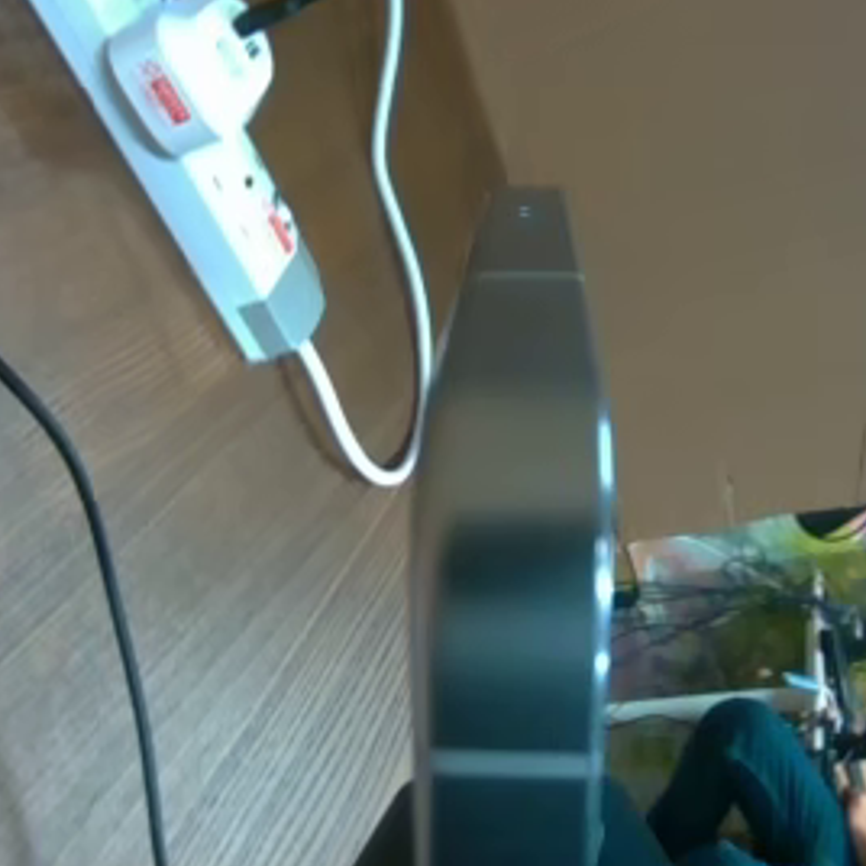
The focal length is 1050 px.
(1) Any idea how wide the plug at pixel column 189, row 63 is? Use metres.
Solution: About 0.055 meters
(2) Distance of the plug at pixel column 189, row 63 from the lens? Use metres.
Solution: About 0.371 meters
